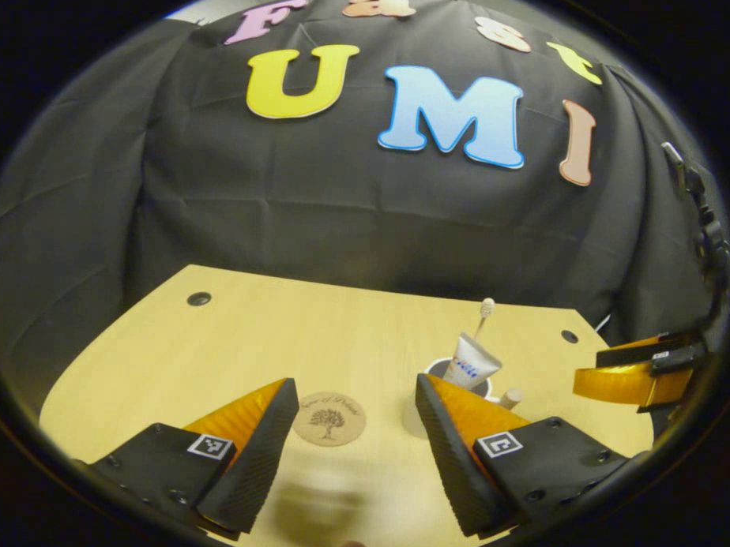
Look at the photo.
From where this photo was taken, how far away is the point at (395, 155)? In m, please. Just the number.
0.588
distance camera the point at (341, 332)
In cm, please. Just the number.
45.7
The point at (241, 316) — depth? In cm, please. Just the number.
44.1
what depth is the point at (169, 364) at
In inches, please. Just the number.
11.4
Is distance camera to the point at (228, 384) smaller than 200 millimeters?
no
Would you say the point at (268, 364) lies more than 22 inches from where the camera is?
no
